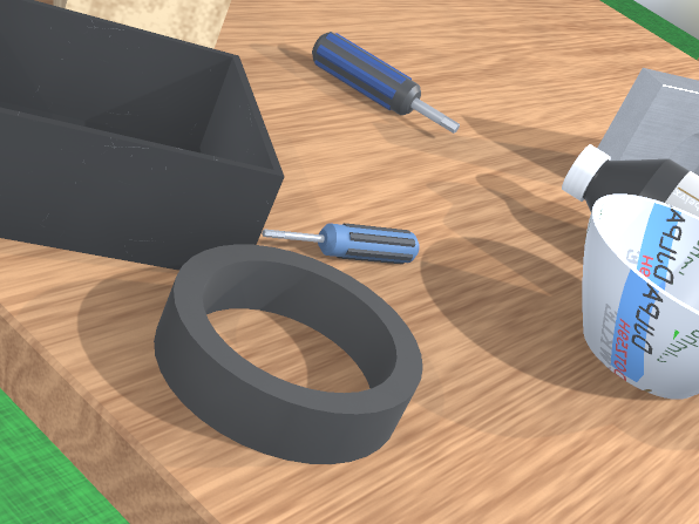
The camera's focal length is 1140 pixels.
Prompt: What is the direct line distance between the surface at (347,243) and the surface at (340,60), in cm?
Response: Roughly 21.1 cm.

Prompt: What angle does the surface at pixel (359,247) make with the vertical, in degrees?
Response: Roughly 21°.

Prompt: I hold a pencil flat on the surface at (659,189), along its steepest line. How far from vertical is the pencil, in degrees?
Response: Roughly 45°.

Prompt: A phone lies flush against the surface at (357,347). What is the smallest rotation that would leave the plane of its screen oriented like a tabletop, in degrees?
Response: Roughly 90°.

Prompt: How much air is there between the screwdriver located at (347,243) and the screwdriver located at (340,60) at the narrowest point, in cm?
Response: Roughly 15.4 cm.

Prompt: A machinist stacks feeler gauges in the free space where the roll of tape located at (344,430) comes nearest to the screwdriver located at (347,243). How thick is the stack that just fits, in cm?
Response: Roughly 3.5 cm.

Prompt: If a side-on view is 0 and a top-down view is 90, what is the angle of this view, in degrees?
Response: Roughly 28°.

